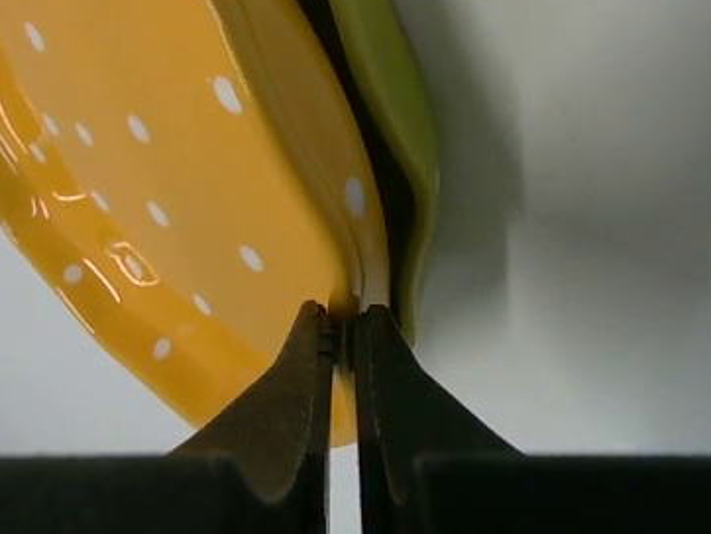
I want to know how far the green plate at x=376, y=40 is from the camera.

Approximately 14.0 centimeters

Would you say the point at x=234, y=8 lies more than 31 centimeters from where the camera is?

No

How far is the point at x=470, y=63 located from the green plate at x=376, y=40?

Approximately 2.0 centimeters

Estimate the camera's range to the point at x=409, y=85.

Approximately 14.8 centimeters

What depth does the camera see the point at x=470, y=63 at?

Approximately 14.8 centimeters

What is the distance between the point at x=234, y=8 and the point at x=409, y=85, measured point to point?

Approximately 3.8 centimeters

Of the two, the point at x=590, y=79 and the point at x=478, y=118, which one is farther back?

The point at x=478, y=118

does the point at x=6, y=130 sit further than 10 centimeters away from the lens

Yes

